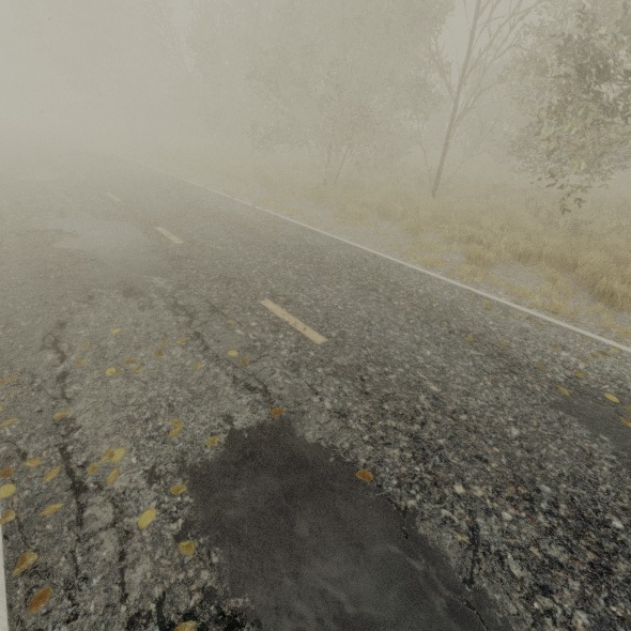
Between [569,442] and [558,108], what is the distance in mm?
7761

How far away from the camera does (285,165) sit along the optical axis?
20.3 m

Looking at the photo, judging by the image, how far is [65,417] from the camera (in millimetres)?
3587

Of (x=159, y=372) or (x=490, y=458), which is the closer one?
(x=490, y=458)

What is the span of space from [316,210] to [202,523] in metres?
10.9

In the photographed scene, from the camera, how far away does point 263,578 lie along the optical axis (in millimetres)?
2434

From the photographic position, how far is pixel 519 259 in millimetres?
8506

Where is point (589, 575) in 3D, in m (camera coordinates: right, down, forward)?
(1.95, 1.85, 2.50)

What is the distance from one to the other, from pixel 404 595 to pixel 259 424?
72.4 inches

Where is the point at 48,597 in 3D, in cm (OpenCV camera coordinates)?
(-180, 189, 232)

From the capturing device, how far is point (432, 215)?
1236cm

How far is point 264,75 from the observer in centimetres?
1634

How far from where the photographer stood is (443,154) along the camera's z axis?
42.4 ft

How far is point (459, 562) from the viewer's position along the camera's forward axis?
2545mm

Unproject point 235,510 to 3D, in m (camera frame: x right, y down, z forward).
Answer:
(-0.65, 1.59, 2.81)

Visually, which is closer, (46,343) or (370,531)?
(370,531)

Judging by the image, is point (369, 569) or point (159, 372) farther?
point (159, 372)

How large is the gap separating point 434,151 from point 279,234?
85.3ft

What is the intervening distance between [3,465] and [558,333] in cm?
715

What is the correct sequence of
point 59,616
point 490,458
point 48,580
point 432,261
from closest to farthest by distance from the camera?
point 59,616 < point 48,580 < point 490,458 < point 432,261

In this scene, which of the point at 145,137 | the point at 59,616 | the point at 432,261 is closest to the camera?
the point at 59,616

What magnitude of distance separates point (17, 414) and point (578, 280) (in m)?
9.69

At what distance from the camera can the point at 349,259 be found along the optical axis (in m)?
7.65
